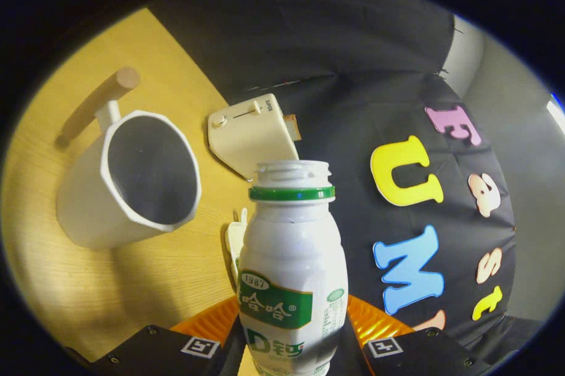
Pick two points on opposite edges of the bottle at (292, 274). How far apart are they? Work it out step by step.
Physical size ≈ 5.0 cm
Edge pixels: (238, 274), (347, 274)
Size in the image = 347 - 238 = 109 px
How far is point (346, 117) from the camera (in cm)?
82.6
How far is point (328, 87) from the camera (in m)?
0.86
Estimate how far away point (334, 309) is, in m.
0.09
